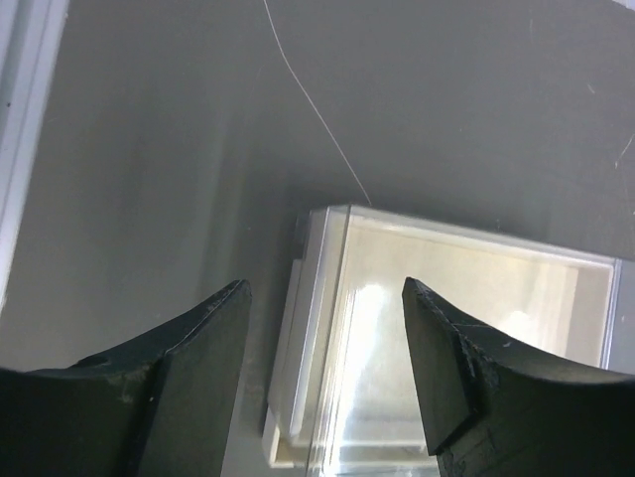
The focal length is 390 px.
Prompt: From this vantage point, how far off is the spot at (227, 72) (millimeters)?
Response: About 264 mm from the camera.

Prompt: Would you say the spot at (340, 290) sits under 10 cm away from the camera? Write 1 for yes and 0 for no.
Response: 0

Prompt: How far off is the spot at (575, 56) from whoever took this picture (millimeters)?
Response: 358 mm or so.

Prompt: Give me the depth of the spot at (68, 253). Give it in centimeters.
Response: I'd estimate 23.8 cm.

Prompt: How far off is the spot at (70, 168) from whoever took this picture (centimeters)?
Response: About 23.7 cm from the camera.

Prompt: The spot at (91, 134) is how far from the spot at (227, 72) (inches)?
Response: Approximately 3.8 in.

